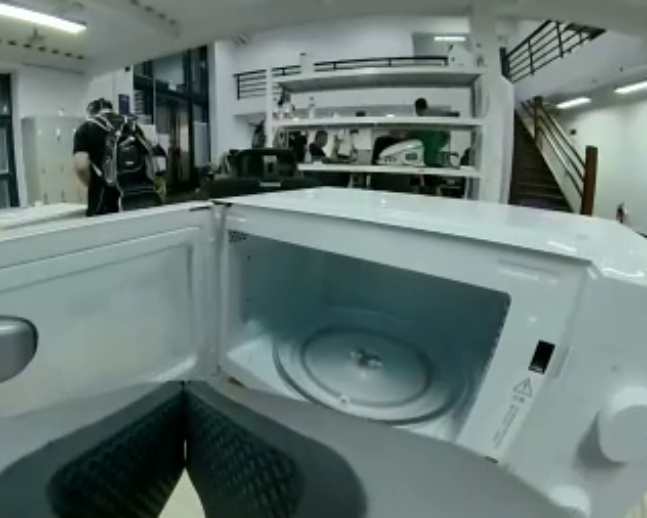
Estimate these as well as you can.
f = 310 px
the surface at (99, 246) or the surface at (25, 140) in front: The surface at (99, 246).
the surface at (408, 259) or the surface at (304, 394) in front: The surface at (408, 259).
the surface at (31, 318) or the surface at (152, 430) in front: The surface at (152, 430).
